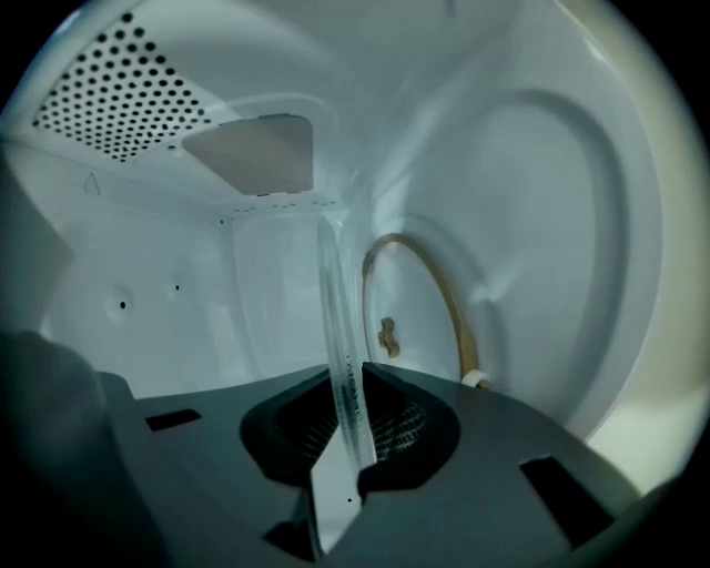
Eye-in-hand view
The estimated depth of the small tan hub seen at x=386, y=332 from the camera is one hundred thirty-seven millimetres.
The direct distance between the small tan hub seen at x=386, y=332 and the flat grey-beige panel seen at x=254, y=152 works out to one hundred sixty-four millimetres.
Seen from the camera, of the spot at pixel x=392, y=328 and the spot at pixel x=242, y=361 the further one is the spot at pixel x=242, y=361.
